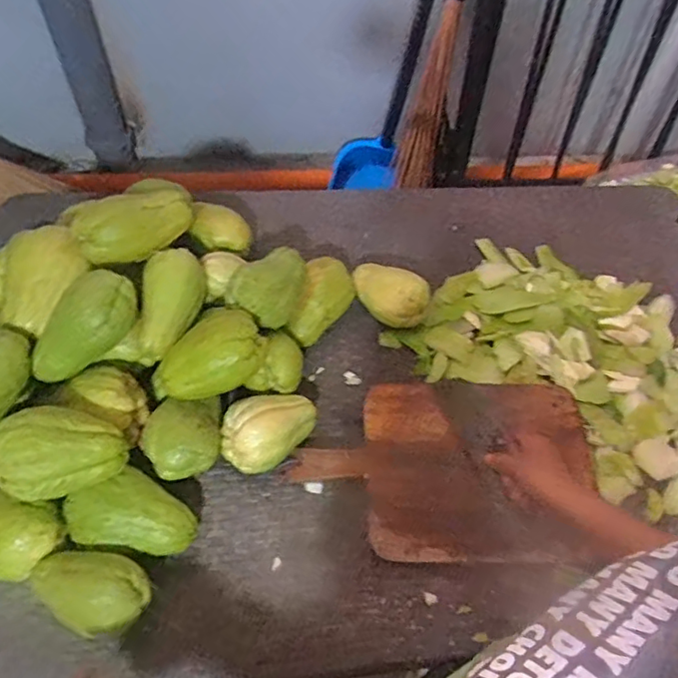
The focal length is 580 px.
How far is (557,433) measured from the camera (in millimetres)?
771

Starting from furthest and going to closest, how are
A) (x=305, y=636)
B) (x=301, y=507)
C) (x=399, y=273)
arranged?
(x=399, y=273)
(x=301, y=507)
(x=305, y=636)

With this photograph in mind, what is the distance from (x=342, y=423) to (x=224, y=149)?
3.360 ft

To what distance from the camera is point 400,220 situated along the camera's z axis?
0.980 metres

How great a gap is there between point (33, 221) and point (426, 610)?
0.814 meters

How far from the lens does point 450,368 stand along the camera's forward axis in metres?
0.828

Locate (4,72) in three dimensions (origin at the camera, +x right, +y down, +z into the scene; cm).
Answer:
(-73.1, -58.3, 127.6)

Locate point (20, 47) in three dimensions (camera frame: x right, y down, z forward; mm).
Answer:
(-664, -608, 1218)

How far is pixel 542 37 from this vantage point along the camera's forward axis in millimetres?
1282

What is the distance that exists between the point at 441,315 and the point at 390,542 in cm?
34.5

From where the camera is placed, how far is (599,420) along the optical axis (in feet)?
2.620

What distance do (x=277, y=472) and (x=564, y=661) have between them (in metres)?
0.490

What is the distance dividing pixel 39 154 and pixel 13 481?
3.780 feet

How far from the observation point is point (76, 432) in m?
0.607

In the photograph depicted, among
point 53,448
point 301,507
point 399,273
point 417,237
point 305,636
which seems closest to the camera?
point 53,448

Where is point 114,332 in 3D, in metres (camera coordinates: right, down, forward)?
(-0.255, -0.008, 0.661)

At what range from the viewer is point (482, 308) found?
874 mm

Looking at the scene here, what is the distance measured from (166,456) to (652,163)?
4.532 ft

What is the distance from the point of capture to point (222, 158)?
5.088 feet

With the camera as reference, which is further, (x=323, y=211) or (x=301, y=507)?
(x=323, y=211)

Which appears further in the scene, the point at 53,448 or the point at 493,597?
the point at 493,597

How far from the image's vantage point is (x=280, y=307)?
2.470 feet

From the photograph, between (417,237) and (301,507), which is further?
(417,237)
